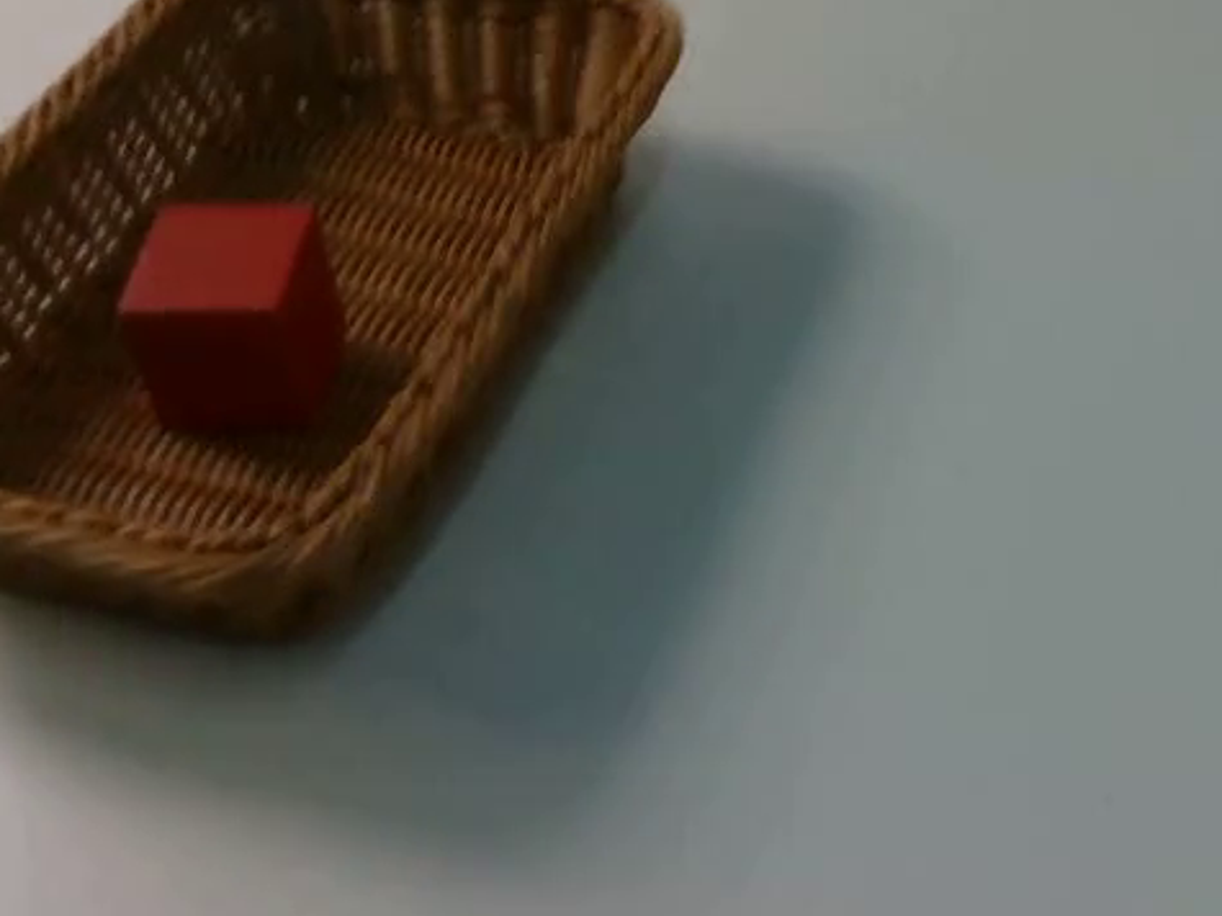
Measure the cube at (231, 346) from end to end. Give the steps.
Physical span ≈ 7.3 cm
Edges: (231, 204), (231, 428)
Span in pixels = 428 − 204 = 224 px
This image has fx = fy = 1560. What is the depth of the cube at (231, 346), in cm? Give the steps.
Distance from the camera = focal length × physical span / span in pixels = 1560 × 7.3 / 224 = 50.8 cm
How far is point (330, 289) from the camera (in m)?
0.532
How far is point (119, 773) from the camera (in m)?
0.444
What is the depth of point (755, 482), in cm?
51.6
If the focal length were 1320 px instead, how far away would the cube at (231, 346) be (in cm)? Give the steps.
Distance from the camera = focal length × physical span / span in pixels = 1320 × 7.3 / 224 = 43.0 cm
